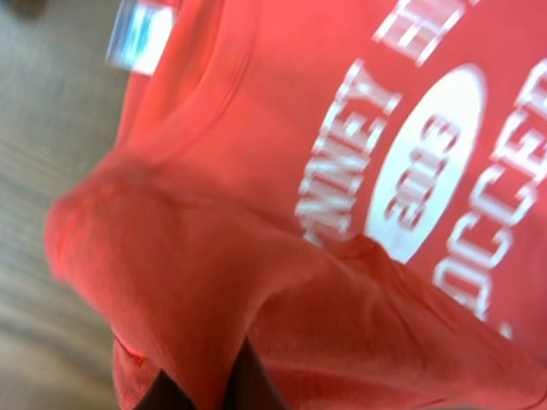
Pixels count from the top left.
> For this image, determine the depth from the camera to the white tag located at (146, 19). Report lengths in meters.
0.238 meters
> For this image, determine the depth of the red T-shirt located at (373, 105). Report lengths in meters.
0.265 meters
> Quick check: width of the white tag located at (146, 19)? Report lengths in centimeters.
3.1 centimeters
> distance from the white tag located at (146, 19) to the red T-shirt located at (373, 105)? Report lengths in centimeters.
15.4 centimeters
